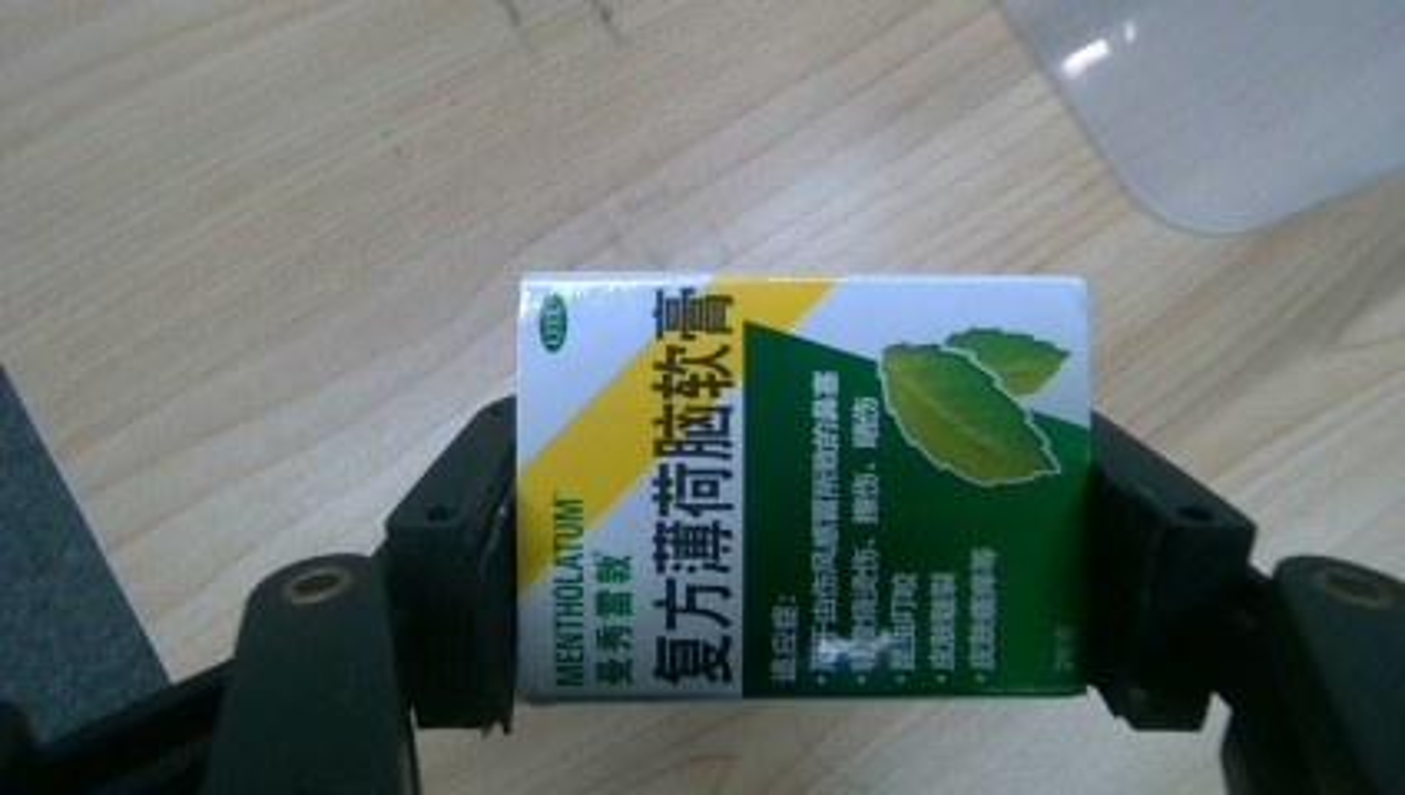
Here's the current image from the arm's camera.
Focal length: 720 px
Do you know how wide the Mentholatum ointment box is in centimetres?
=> 6.1 cm
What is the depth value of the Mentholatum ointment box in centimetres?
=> 7.6 cm
